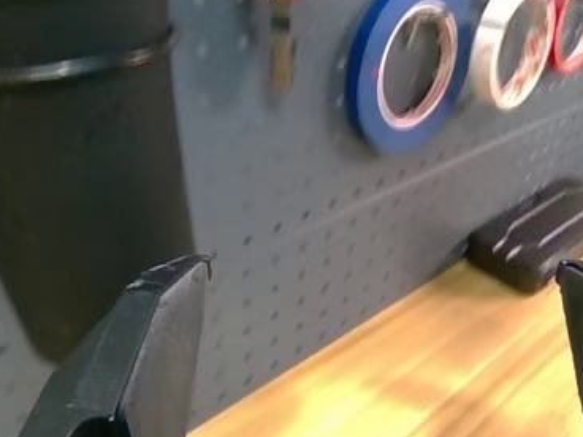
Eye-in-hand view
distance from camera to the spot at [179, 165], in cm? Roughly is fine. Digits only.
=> 21
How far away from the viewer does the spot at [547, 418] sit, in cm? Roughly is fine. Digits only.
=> 44
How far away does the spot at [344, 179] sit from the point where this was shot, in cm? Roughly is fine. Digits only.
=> 43
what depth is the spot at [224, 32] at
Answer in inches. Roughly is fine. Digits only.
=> 12
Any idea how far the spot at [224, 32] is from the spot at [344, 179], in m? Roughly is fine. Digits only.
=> 0.15
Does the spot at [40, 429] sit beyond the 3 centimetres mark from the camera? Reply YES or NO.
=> YES
